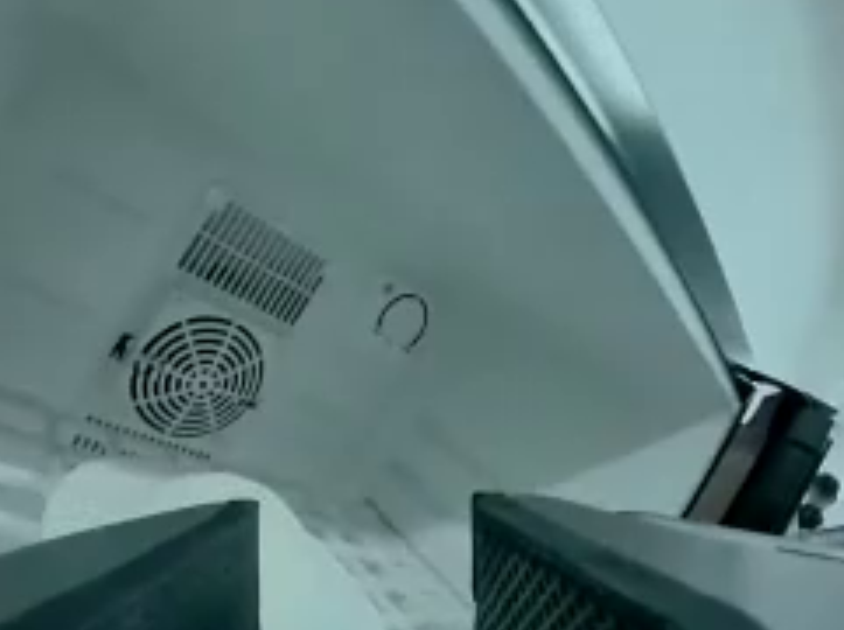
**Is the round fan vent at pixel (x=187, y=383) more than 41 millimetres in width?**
yep

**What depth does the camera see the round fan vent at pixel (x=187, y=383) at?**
I'd estimate 28.8 centimetres.

